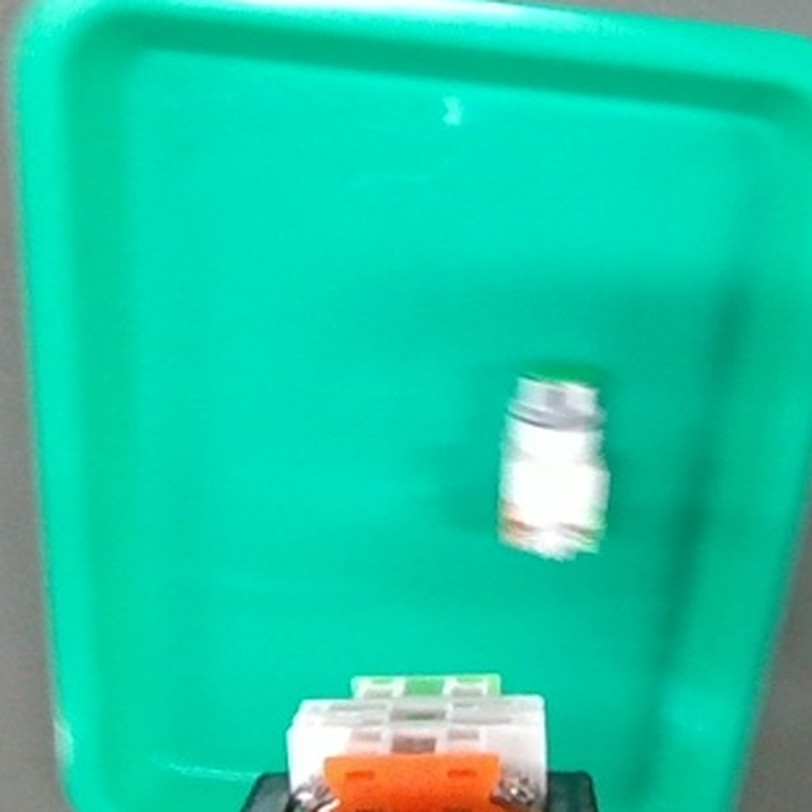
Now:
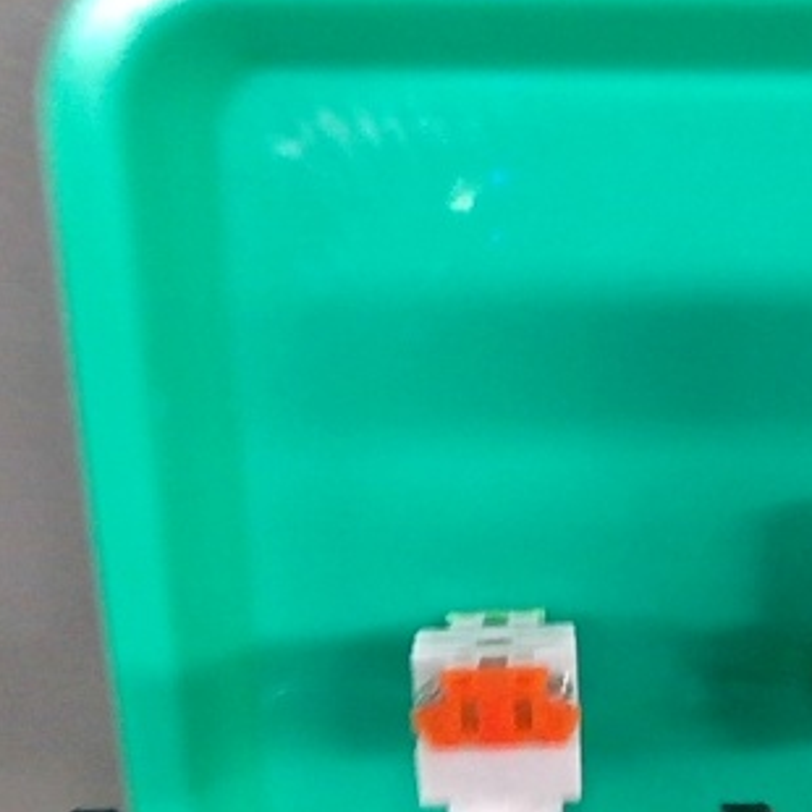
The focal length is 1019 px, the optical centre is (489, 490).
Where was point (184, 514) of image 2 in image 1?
[91, 337]
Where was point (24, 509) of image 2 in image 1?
out of view
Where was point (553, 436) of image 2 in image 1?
[341, 308]
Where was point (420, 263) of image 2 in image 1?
[257, 186]
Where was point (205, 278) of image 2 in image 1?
[114, 183]
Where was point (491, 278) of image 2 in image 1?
[302, 200]
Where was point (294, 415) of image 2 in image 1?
[170, 280]
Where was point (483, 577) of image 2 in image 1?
[292, 401]
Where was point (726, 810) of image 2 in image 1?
on the gripper
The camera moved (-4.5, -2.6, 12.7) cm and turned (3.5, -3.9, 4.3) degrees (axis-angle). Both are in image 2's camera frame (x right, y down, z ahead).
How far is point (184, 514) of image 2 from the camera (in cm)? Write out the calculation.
Match in image 1: (91, 337)
Lens distortion: small
With the camera's turn undone = (91, 337) rotated by (-3.5, 3.9, -4.3) degrees = (164, 430)
Disparity in y = 430 − 514 = -84 px
Pixels from centre = 430 − 490 = -60 px
Depth = (focal length × move down − pixels from centre × move ahead) ÷ disparity = (1019 × (-2.6) − (-60) × 12.7) ÷ (-84) = (-2649.4 − (-762)) ÷ (-84) = -1887.4 ÷ (-84) = 22.5 cm
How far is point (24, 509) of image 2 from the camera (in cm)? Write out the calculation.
Match in image 1: out of view, so can't triangulate
Depth by eye ≈ 24.0 cm
